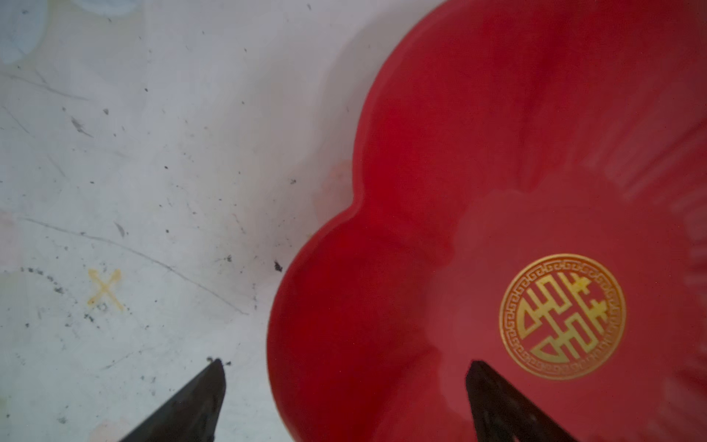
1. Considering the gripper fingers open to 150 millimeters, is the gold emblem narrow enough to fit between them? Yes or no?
yes
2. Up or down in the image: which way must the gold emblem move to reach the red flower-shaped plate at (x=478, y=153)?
up
